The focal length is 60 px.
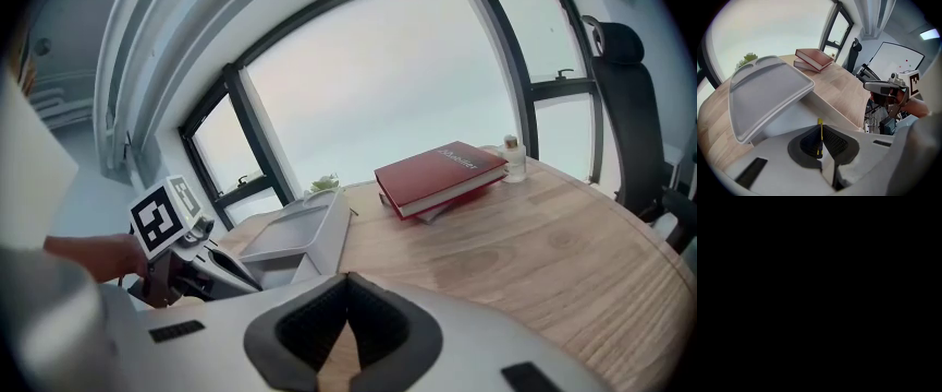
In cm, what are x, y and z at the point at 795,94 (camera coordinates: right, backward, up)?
(-4.7, -10.5, 0.6)

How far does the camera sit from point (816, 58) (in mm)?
263

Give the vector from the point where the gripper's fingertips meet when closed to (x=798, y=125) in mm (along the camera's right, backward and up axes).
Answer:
(-62, -24, -18)

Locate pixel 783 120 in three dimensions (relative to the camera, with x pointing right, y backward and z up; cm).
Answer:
(-9.2, -12.7, -5.8)

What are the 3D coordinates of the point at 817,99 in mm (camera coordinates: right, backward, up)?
(-6, -147, -4)

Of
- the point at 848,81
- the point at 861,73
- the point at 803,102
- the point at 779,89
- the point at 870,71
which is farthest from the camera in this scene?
the point at 870,71

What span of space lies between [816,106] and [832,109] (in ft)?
0.169

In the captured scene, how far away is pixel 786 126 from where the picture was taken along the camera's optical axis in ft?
0.398

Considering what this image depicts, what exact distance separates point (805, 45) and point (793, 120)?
1074 millimetres

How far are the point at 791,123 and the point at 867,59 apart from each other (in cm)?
311.4

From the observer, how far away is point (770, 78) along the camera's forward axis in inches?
4.38

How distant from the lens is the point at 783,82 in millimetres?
118

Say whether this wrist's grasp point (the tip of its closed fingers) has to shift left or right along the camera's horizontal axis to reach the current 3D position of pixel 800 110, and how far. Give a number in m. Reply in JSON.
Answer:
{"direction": "left", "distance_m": 0.063}

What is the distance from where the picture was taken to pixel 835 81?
1.083ft

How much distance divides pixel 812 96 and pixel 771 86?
0.100 metres

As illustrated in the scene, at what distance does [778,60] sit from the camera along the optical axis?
0.160m

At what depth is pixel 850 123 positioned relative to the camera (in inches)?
4.98

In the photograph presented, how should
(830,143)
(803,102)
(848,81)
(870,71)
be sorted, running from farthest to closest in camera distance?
(870,71)
(848,81)
(803,102)
(830,143)

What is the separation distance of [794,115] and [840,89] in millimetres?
257

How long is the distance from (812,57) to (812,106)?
0.771ft

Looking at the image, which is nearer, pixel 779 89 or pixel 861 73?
pixel 779 89

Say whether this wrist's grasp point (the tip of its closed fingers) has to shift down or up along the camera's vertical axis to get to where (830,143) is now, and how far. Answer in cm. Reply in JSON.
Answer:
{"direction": "down", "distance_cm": 1.8}

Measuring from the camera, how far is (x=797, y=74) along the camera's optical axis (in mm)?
148

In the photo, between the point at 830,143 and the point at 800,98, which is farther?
the point at 800,98

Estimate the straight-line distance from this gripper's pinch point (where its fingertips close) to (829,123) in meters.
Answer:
0.058

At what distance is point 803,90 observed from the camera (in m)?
0.118

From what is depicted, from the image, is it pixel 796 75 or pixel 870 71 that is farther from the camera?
pixel 870 71
